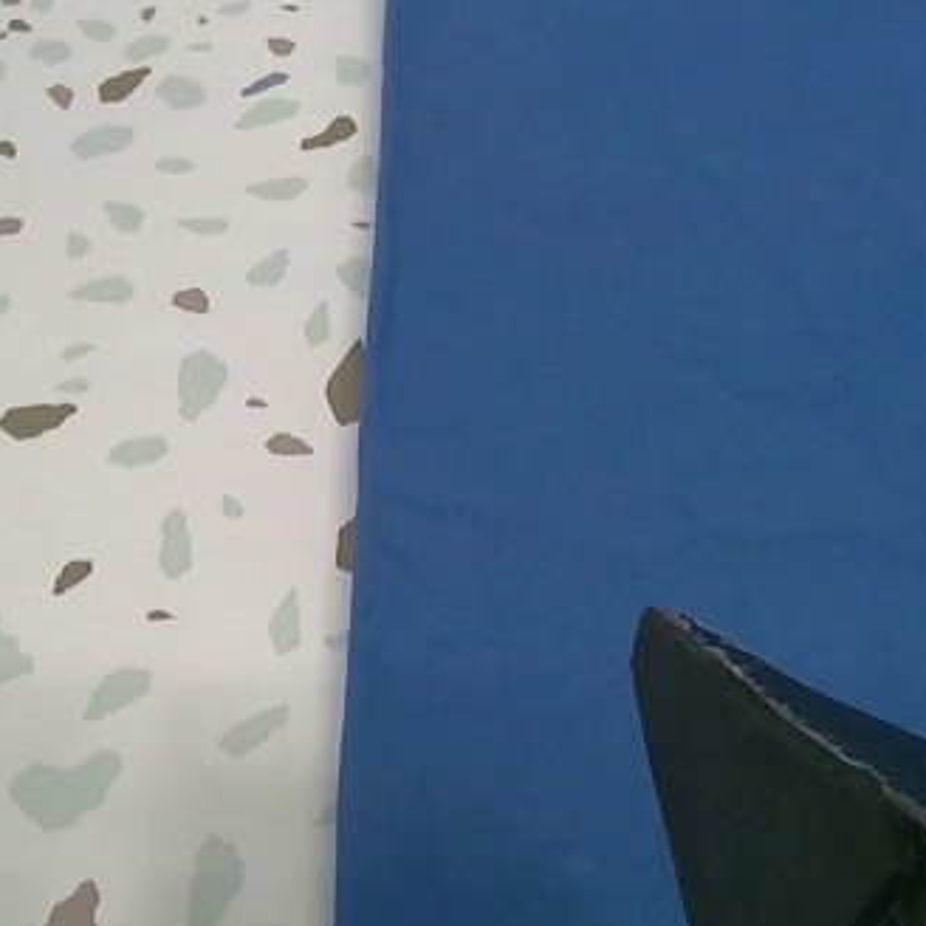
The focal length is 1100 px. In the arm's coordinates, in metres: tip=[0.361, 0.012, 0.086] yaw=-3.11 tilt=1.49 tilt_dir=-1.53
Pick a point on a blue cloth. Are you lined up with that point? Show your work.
Blue cloth: at (820, 280)
Where the gripper would land if lowered straight down: (362, 822)
Offset right in the image ≈ 0.116 m
Offset up in the image ≈ 0.133 m
Image right, in the arm's axes = (cos(yaw), sin(yaw)) = (cos(-3.11), sin(-3.11)) = (-1.000, -0.032)
Image up, in the arm's axes = (-sin(yaw), cos(yaw)) = (0.032, -1.000)
Move = offset right × image right + offset up × image up = 0.116 × (-1.000, -0.032) + 0.133 × (0.032, -1.000) = (-0.112, -0.137) m
Goal = tip + move = (0.361, 0.012) + (-0.112, -0.137) = (0.249, -0.125) m
Distance to move = √((-0.112)² + (-0.137)²) = 0.177 m
Lined up (within 0.02 m)? 0.177 ≥ 0.02, so no
